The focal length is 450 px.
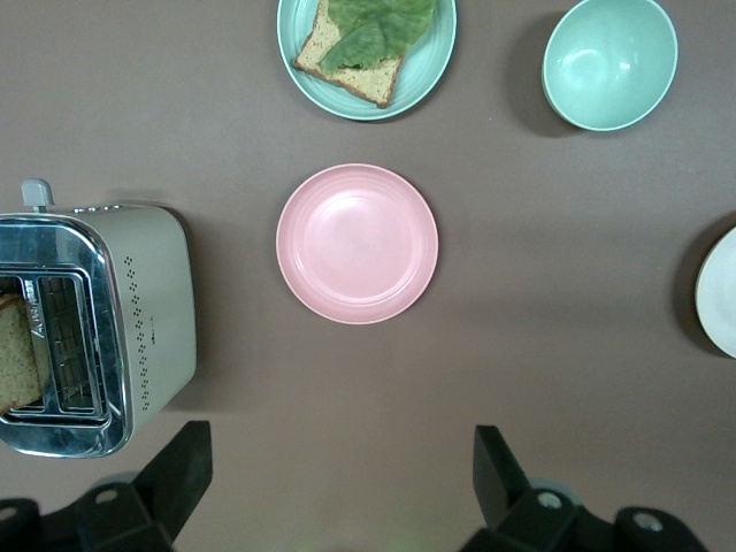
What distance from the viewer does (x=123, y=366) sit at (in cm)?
43.3

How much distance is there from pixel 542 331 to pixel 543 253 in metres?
0.10

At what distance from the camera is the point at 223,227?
57.0 centimetres

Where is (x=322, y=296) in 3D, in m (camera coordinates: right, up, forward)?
(-0.063, -0.019, 0.576)

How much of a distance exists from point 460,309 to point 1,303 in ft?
1.60

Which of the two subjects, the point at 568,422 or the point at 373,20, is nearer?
the point at 373,20

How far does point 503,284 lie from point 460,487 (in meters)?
0.30

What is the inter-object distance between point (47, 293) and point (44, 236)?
0.06m

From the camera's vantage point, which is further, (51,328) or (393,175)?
(393,175)

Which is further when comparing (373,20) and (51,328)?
(373,20)

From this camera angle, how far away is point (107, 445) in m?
0.46

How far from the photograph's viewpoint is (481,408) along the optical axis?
604 millimetres

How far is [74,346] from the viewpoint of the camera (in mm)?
446

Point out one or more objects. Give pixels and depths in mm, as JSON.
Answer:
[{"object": "pink plate", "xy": [358, 242], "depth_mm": 565}, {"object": "beige plate", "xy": [719, 293], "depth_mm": 537}]

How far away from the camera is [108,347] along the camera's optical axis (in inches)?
16.77

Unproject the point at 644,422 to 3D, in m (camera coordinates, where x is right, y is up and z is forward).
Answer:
(0.367, -0.191, 0.594)

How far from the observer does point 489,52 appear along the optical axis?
20.05 inches

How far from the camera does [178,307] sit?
0.54 m
